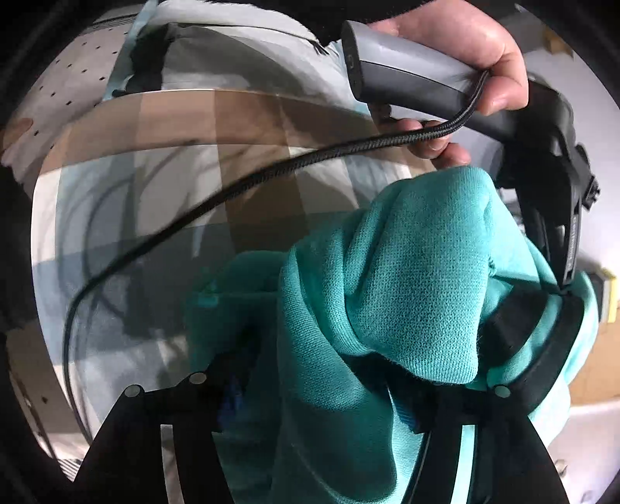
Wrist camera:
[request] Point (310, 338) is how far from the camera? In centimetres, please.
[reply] It's 7.3 cm away.
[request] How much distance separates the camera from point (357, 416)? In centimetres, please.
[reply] Approximately 6.5 cm.
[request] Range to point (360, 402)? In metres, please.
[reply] Roughly 0.068 m.
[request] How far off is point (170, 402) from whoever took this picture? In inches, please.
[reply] 2.2 in, roughly.
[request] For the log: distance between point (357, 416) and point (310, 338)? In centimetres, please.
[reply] I'd say 3.1 cm.
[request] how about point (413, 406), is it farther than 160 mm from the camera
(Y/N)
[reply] N
